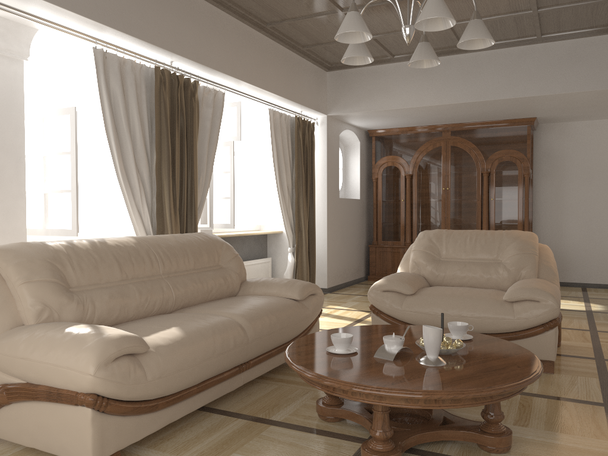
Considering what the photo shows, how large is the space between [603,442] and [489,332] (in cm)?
120

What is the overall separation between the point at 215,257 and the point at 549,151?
571cm

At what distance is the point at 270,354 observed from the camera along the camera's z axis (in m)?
3.16

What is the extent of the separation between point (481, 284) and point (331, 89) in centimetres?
363

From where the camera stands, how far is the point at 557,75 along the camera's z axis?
5.59 meters

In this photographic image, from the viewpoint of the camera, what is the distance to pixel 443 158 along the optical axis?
24.8 feet

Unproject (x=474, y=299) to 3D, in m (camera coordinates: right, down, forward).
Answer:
(1.17, 0.49, 3.61)

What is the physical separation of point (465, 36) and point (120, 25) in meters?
2.43

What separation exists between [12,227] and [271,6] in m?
2.86

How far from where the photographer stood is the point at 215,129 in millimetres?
4931

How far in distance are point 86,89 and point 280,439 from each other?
359 cm

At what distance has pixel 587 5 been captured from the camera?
15.3 feet

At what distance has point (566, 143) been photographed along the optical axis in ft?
24.1

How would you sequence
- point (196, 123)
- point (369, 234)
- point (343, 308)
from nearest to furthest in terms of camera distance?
point (196, 123) < point (343, 308) < point (369, 234)

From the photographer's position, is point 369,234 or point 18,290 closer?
point 18,290

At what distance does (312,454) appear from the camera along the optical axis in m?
2.27

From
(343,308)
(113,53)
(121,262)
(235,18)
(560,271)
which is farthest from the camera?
(560,271)

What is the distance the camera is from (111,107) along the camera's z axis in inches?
152

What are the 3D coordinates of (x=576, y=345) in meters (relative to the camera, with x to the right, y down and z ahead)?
(2.14, 0.92, 4.12)

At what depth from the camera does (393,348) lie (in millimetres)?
2358

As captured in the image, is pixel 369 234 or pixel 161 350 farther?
pixel 369 234

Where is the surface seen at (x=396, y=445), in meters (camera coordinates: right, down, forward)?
(0.38, 0.89, 2.17)
